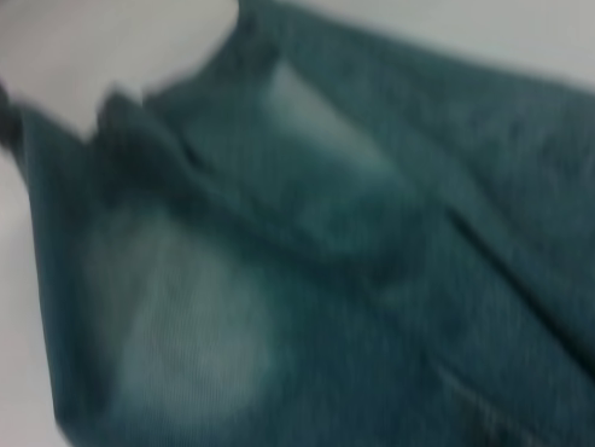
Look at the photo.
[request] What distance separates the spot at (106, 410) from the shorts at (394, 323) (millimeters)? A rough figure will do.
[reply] ~162 mm.
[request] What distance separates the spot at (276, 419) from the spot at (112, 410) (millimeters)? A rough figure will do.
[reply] ~100 mm.
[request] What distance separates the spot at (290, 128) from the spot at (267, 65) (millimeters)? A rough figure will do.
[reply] ~73 mm.
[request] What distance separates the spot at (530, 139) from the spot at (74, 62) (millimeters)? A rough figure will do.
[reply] ~432 mm.
